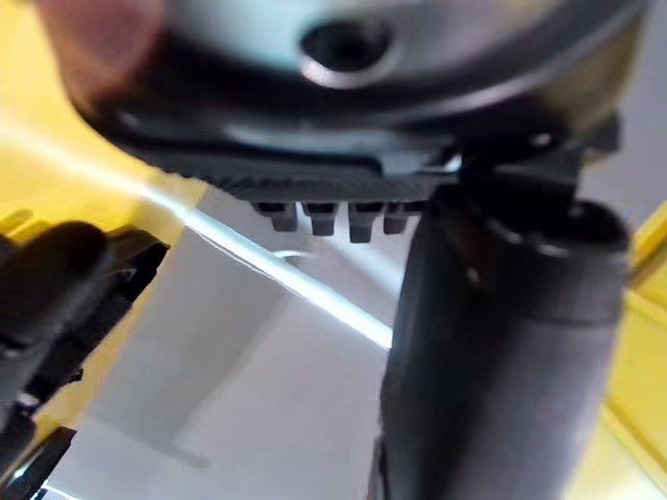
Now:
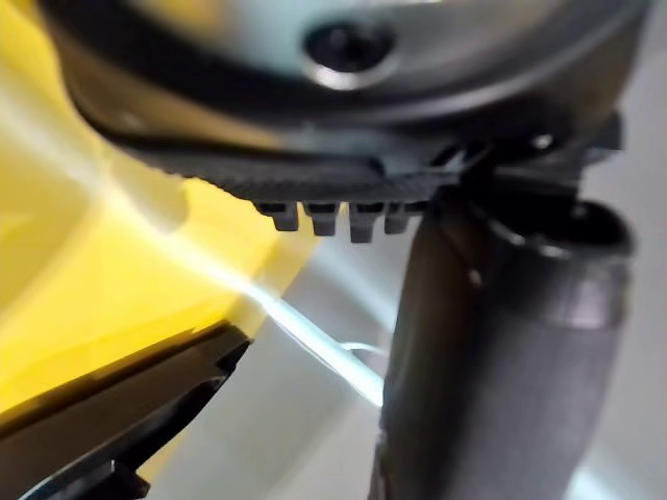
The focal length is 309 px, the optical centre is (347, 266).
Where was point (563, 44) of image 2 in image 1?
on the gripper
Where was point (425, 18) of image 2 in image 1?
on the gripper
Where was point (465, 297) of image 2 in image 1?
on the gripper
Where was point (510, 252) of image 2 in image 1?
on the gripper
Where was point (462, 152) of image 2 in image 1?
on the gripper
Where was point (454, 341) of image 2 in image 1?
on the gripper
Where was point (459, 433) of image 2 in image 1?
on the gripper
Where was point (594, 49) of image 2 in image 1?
on the gripper
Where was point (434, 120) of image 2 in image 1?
on the gripper
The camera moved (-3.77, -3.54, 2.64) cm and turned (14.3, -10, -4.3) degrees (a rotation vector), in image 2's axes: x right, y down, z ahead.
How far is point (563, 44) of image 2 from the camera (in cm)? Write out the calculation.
Match in image 1: it moves with the camera, so can't triangulate
Depth ≈ 4.2 cm
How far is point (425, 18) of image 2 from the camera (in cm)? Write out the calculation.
Match in image 1: it moves with the camera, so can't triangulate
Depth ≈ 4.1 cm
